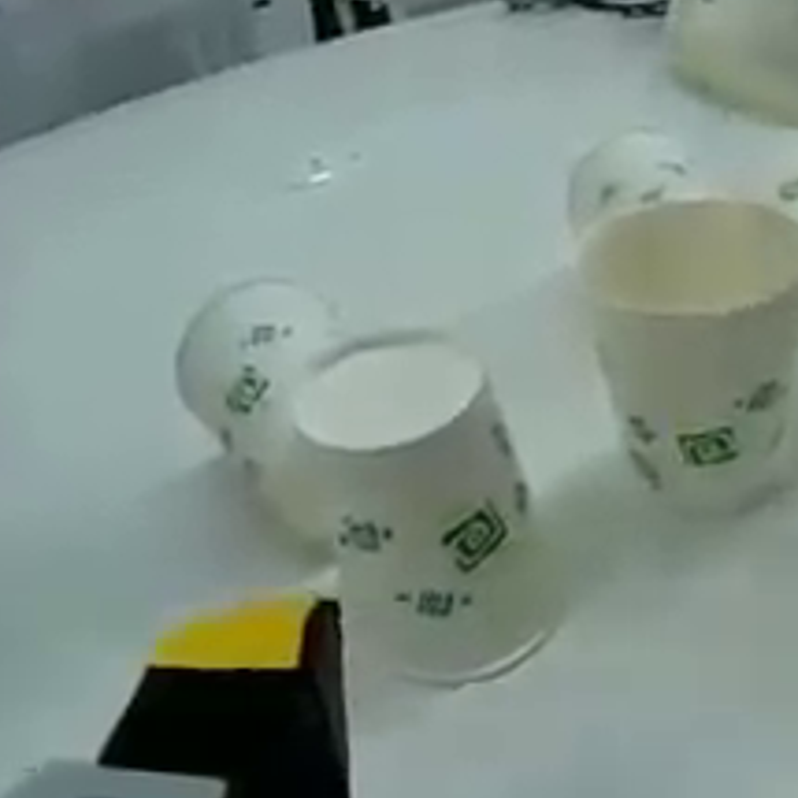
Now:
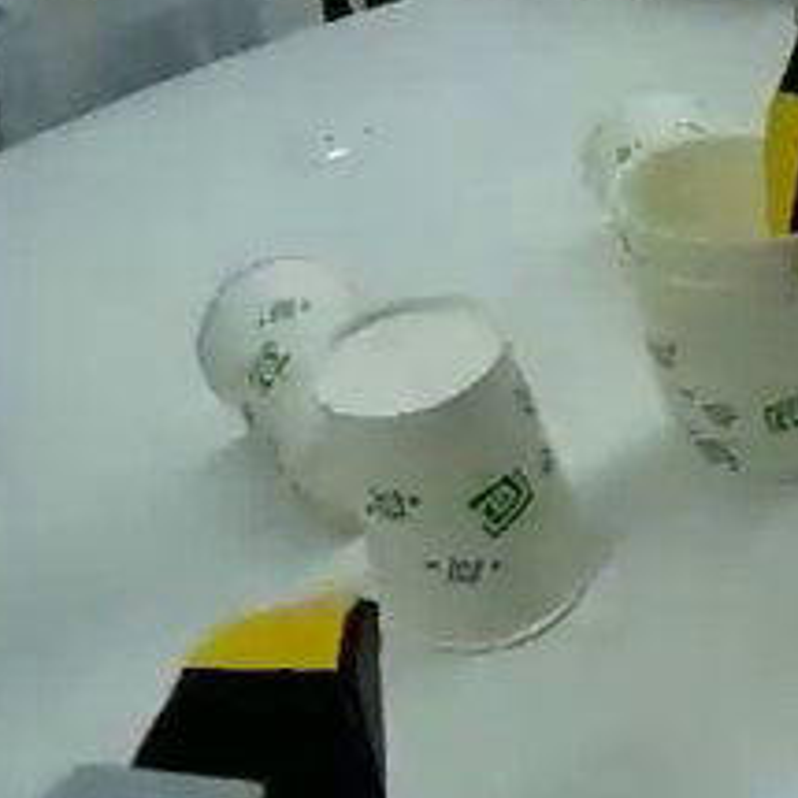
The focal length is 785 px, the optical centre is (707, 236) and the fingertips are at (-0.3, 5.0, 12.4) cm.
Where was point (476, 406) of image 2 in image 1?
[453, 442]
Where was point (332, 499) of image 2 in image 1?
[306, 526]
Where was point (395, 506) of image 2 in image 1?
[368, 538]
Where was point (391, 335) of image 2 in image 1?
[372, 368]
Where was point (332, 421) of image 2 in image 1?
[310, 450]
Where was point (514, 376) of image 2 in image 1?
[491, 413]
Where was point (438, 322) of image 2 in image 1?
[419, 356]
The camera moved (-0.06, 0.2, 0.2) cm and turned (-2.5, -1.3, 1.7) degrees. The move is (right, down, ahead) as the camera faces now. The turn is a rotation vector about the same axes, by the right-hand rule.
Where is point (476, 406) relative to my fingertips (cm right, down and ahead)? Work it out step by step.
In image 1: (453, 442)
Lens distortion: too large to triangulate
Estimated depth ≈ 17.6 cm
Right of the camera ≈ -5.4 cm
Down from the camera ≈ 4.0 cm
From the fingertips = (right, down, depth) - fingertips = (-5.4, 4.0, 17.6) - (-0.3, 5.0, 12.4) = (-5.1, -1.0, 5.2) cm
Between the fingers? no
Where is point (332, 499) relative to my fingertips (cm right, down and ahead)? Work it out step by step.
In image 1: (306, 526)
Lens distortion: too large to triangulate
Estimated depth ≈ 23.2 cm
Right of the camera ≈ -12.6 cm
Down from the camera ≈ 8.8 cm
From the fingertips = (right, down, depth) - fingertips = (-12.6, 8.8, 23.2) - (-0.3, 5.0, 12.4) = (-12.3, 3.8, 10.8) cm
Between the fingers? no
